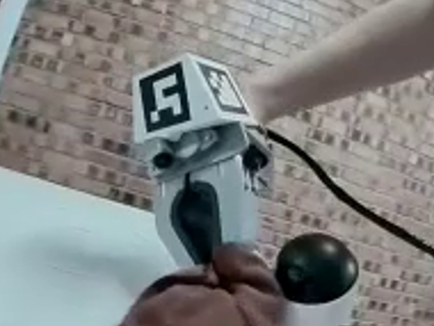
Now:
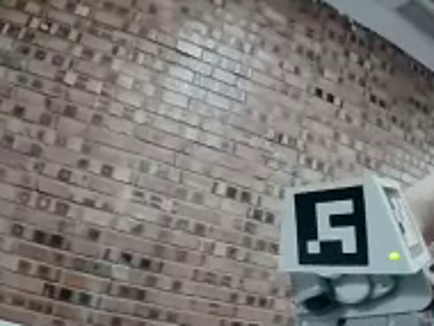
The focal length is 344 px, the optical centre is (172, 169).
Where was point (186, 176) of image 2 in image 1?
hidden
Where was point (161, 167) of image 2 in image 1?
hidden
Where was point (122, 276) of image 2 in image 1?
hidden
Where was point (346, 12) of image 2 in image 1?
out of view
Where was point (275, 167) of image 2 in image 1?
hidden
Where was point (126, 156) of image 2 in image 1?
hidden
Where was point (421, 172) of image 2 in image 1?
out of view
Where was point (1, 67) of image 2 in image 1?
out of view
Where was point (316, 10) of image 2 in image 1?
out of view
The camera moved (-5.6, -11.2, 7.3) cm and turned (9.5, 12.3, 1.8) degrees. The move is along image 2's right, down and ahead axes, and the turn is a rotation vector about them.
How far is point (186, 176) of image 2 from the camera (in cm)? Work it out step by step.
Same point in image 1: hidden, so can't triangulate
Estimated depth ~ 136.5 cm
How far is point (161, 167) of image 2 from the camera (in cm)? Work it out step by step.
Same point in image 1: hidden, so can't triangulate
Estimated depth ~ 134.1 cm
